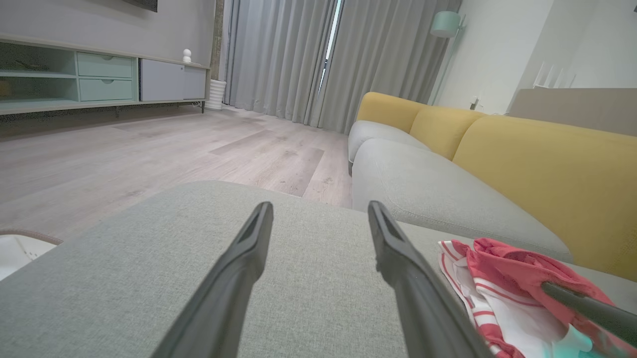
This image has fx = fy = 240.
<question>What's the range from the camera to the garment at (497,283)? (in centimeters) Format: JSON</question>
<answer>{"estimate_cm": 25.7}</answer>
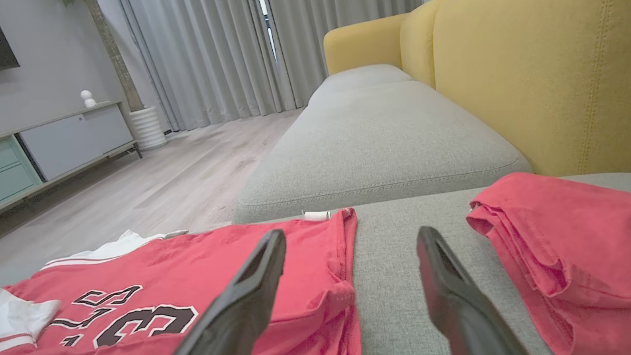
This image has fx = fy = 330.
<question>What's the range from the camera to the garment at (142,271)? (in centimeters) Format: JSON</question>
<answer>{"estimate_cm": 34.8}</answer>
